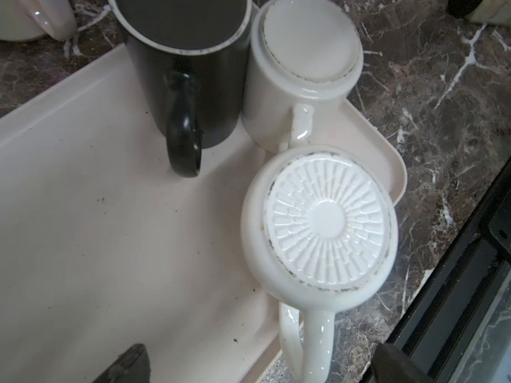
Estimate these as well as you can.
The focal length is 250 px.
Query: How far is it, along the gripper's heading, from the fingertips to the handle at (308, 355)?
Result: ~2.3 cm
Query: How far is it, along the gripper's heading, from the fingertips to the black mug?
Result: ~10.1 cm
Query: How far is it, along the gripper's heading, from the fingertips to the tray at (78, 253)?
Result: ~9.8 cm
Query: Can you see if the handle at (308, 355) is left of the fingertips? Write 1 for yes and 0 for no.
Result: 0
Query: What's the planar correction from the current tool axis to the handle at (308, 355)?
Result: 2.5 cm right, 2.9 cm down
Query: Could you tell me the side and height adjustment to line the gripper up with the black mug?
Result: 4.0 cm left, 11.1 cm up
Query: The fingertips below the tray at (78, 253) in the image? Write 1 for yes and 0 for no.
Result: 1
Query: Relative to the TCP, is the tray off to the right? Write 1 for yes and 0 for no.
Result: 0
